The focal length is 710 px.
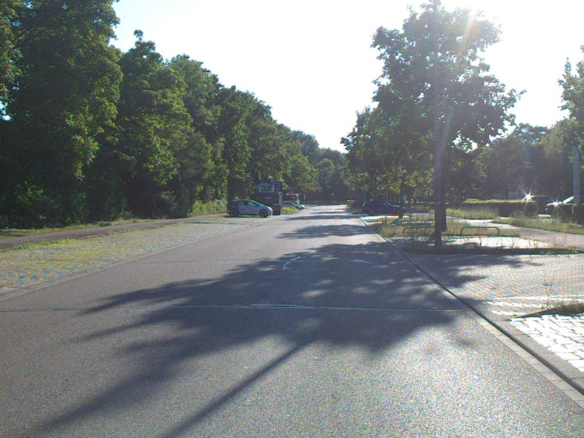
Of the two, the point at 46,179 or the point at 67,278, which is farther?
the point at 46,179

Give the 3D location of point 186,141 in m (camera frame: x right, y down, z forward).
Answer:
(-7.95, -5.56, 54.67)

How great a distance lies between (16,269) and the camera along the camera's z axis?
16.4m

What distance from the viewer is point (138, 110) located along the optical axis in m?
45.0

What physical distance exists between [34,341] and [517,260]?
1189cm

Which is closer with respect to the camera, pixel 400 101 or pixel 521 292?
pixel 521 292

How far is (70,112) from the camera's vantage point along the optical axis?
29538mm

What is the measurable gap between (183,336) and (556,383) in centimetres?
401

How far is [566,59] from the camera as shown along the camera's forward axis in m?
40.8

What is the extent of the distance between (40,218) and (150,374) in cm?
2940

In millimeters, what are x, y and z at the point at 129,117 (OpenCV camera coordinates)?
(-10255, -6135, 45761)

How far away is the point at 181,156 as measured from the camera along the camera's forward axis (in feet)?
188

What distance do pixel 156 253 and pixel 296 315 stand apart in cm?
1277

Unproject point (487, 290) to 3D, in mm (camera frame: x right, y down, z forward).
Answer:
(3324, 1162, 11974)

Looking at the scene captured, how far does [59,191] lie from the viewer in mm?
38322

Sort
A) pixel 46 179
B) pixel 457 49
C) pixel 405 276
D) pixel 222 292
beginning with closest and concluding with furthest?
pixel 222 292 → pixel 405 276 → pixel 457 49 → pixel 46 179

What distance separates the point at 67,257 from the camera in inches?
766

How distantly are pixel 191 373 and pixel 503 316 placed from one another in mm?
4647

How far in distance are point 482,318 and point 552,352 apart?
220 cm

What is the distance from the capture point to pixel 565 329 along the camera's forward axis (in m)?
8.31

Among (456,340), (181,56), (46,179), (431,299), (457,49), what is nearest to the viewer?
(456,340)

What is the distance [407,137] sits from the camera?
3071 cm

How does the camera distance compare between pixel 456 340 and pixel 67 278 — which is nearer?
pixel 456 340
